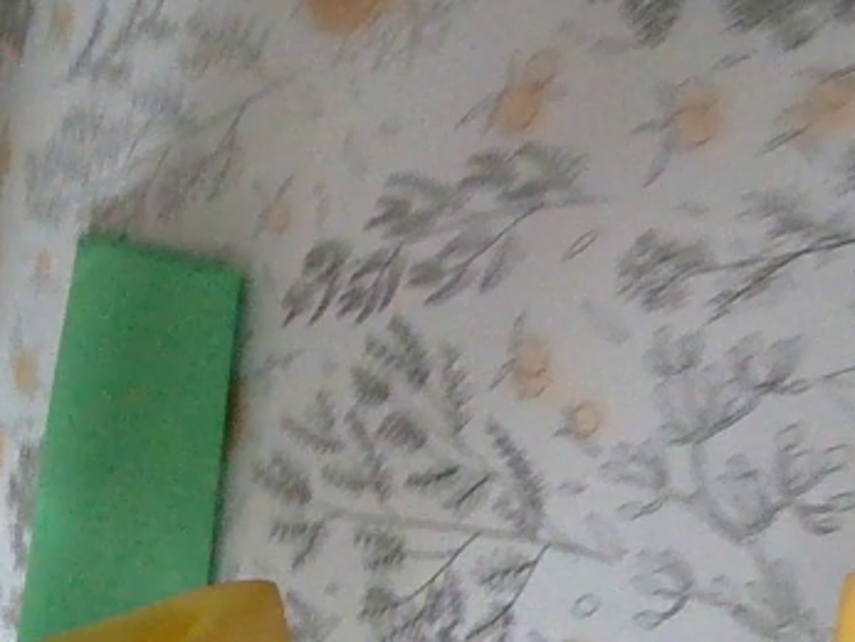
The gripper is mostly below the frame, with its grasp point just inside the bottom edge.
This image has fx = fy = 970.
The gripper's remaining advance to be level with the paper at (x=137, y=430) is 18cm.
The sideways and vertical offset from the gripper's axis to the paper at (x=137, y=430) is 13cm to the left and 10cm down.
